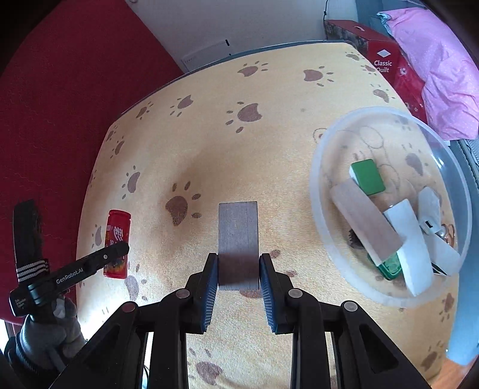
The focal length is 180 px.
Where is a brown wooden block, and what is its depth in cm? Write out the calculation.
Location: (238, 251)
Edges: (238, 202), (238, 290)
Span in the image = 290 - 202 = 88 px
Real span: about 5.8 cm
Distance = focal length * real span / span in the image = 180 * 5.8 / 88 = 11.9 cm
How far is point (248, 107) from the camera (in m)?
0.260
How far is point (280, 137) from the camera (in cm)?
22.5
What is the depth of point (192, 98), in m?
0.322
